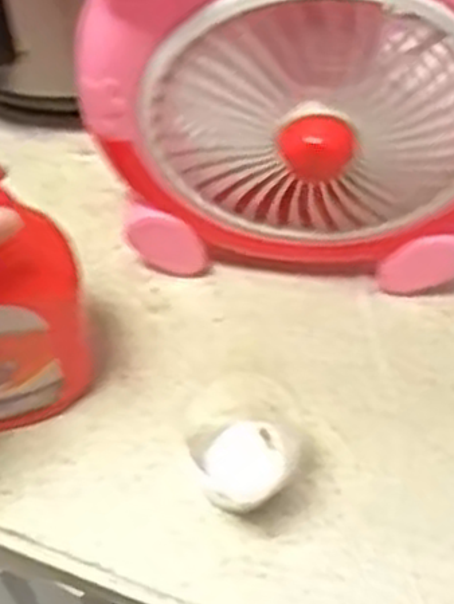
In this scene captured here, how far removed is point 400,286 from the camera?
63.3cm

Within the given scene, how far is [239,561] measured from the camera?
548 mm

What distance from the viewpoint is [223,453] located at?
0.558m

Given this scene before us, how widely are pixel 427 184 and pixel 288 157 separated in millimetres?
90

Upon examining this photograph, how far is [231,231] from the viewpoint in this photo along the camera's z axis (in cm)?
61.0

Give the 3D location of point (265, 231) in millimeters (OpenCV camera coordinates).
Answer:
(23, -43, 604)

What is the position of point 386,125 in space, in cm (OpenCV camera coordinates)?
(8.3, -9.2, 51.6)

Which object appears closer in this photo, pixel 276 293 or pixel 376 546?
pixel 376 546

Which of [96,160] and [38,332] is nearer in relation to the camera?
[38,332]

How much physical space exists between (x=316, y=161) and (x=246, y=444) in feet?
0.539

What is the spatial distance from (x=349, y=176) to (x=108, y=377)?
19.1 cm

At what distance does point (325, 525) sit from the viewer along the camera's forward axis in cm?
56.4

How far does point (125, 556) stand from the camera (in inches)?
21.62

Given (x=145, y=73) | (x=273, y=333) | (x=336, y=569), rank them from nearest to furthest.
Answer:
1. (x=145, y=73)
2. (x=336, y=569)
3. (x=273, y=333)

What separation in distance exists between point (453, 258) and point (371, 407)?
0.343 ft

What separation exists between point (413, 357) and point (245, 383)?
113 mm

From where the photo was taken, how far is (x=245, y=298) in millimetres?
631

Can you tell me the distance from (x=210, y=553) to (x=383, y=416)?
13.4 centimetres

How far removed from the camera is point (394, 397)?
23.76 inches

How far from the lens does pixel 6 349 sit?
50.9 centimetres

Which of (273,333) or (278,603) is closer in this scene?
(278,603)

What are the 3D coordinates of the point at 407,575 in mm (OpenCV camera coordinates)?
(101, 152, 555)

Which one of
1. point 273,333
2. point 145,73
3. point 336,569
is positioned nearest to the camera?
point 145,73
